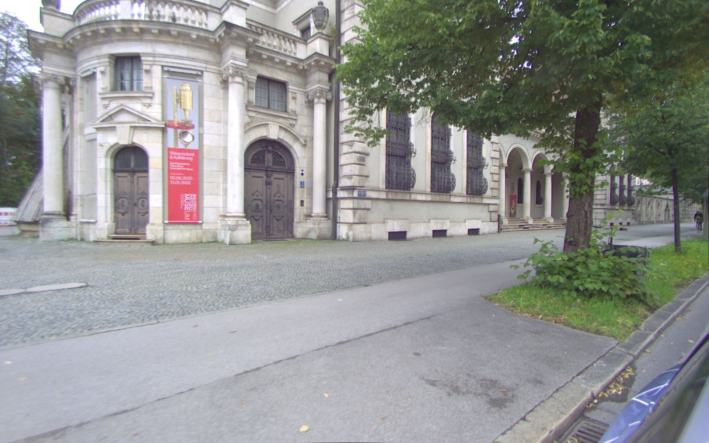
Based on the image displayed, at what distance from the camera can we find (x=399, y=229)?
1610 centimetres

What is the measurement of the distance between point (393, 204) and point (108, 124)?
10970 mm

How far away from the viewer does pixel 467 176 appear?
63.6 ft

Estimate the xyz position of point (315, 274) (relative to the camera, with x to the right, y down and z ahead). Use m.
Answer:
(-0.72, 1.18, 7.82)

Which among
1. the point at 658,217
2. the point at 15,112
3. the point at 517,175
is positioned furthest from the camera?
the point at 658,217

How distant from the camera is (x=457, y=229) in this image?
18.9 meters

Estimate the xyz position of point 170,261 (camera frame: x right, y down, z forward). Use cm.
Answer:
(-458, 109, 933)

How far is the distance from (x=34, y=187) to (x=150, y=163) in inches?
274

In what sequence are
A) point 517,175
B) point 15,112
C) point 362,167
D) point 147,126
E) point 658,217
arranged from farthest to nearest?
point 658,217, point 15,112, point 517,175, point 362,167, point 147,126

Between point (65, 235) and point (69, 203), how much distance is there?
2.24 m

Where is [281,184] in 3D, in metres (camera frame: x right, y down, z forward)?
(-2.87, -1.31, 15.44)

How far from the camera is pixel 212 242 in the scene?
1292cm

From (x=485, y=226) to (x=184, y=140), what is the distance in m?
15.8

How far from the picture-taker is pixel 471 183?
67.0ft

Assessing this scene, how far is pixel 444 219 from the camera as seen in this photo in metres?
18.1

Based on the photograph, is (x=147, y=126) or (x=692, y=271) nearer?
(x=692, y=271)

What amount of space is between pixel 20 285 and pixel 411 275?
739cm

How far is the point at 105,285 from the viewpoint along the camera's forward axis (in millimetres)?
6612

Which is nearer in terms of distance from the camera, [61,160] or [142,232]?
[142,232]

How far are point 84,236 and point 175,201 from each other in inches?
160

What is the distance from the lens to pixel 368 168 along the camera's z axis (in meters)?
14.9

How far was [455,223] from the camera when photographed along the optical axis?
18.8 meters

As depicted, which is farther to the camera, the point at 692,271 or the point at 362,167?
the point at 362,167
